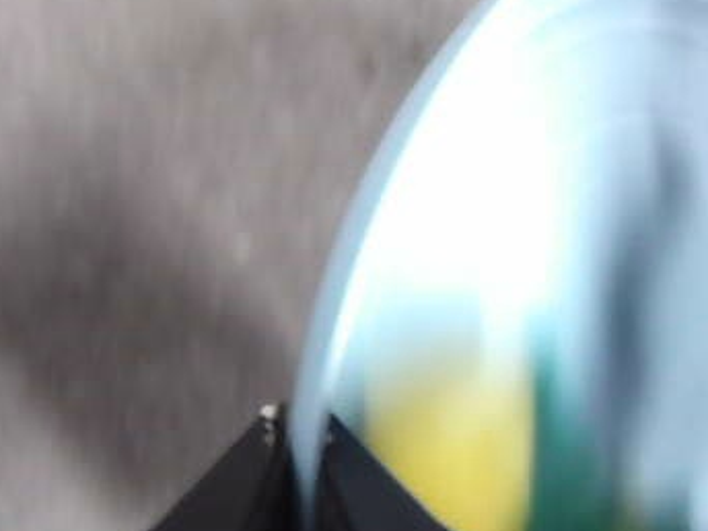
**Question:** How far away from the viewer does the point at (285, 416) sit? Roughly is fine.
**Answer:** roughly 13 cm

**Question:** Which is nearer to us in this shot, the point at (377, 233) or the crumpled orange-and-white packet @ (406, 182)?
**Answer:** not in frame

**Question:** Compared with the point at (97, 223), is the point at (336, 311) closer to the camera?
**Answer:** yes

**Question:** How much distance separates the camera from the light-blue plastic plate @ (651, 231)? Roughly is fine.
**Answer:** roughly 20 cm

